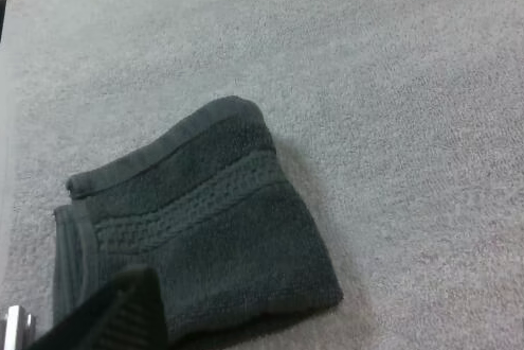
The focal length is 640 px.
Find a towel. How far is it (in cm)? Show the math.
Pixel: (200, 206)
Endpoints: (54, 279), (297, 195)
Apparent span = √((297 − 54)² + (279 − 195)²) = 257 px
Real span ≈ 14.5 cm
Depth = focal length × real span / apparent span = 640 × 14.5 / 257 = 36.1 cm
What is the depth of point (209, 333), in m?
0.36
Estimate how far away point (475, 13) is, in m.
0.48
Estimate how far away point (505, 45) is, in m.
0.46
